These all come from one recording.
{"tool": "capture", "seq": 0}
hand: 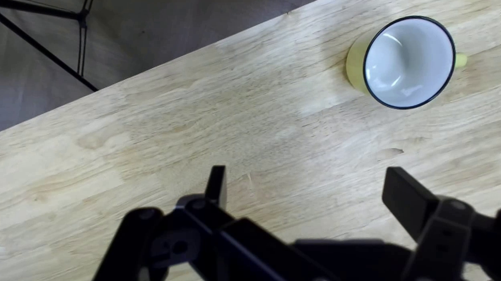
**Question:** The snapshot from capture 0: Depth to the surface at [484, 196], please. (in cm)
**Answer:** 44.3

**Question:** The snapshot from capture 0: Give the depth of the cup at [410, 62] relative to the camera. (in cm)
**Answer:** 37.7

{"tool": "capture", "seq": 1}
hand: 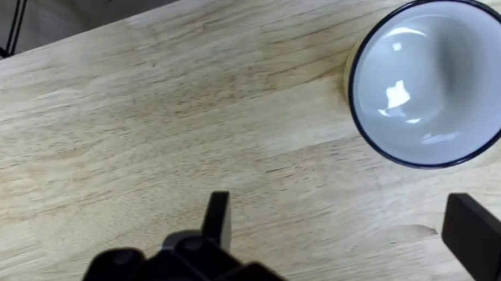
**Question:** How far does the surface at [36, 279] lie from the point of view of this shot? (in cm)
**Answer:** 39.0

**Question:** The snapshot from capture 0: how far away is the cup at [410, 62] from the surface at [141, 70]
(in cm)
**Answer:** 94.6

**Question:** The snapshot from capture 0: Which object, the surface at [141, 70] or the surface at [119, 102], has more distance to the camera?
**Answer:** surface at [141, 70]

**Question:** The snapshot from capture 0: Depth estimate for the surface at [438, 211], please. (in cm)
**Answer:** 11.2

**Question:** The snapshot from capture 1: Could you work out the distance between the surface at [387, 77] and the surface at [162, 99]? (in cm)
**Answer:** 18.0

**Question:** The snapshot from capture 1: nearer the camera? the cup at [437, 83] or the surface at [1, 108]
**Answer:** cup at [437, 83]

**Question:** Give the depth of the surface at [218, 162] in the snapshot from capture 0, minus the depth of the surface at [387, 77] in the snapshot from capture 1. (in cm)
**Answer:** 13.6

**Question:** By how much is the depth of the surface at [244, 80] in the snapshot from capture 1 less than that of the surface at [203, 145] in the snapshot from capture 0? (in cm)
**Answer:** 10.8

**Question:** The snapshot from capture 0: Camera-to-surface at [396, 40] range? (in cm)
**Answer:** 37.5

